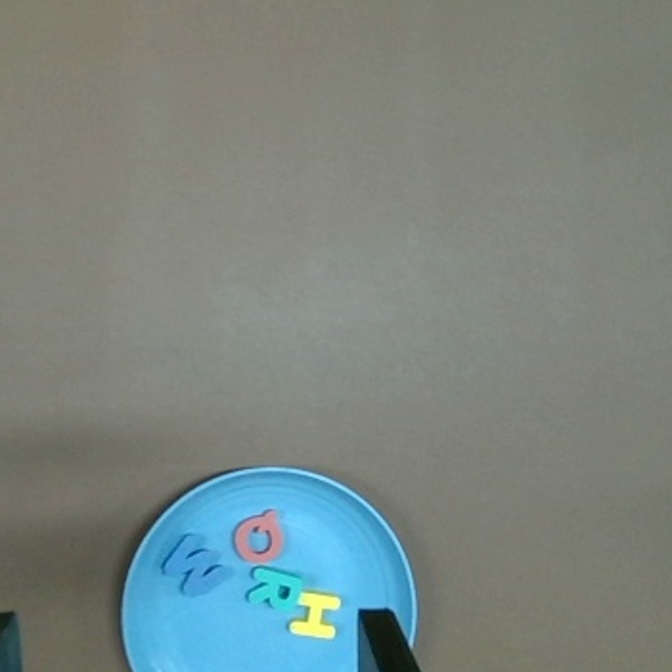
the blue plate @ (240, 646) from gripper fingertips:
369mm
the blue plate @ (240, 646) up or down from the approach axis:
down
